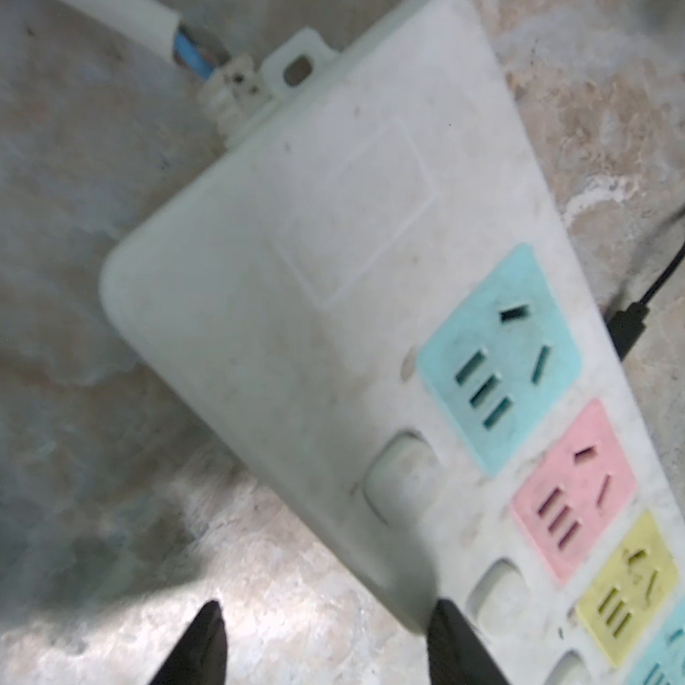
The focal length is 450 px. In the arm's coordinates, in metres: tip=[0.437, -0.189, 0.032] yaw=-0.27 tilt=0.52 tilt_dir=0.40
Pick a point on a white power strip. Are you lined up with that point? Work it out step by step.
White power strip: pixel (316, 263)
Where the gripper would land: (291, 561)
Offset right in the image ~ -0.005 m (measured in the arm's xy plane; from this camera angle, the point appears right of the landing spot)
Offset up in the image ~ 0.068 m
Image right, in the arm's axes = (cos(yaw), sin(yaw)) = (cos(-0.27), sin(-0.27)) = (0.964, -0.267)
Image up, in the arm's axes = (-sin(yaw), cos(yaw)) = (0.267, 0.964)
Move = offset right * image right + offset up * image up = -0.005 * (0.964, -0.267) + 0.068 * (0.267, 0.964) = (0.013, 0.067) m
Goal = tip + move = (0.437, -0.189) + (0.013, 0.067) = (0.450, -0.122) m
Length of the move = sqrt(0.013**2 + 0.067**2) = 0.068 m
Lined up (within 0.02 m)? 0.068 >= 0.02, so no
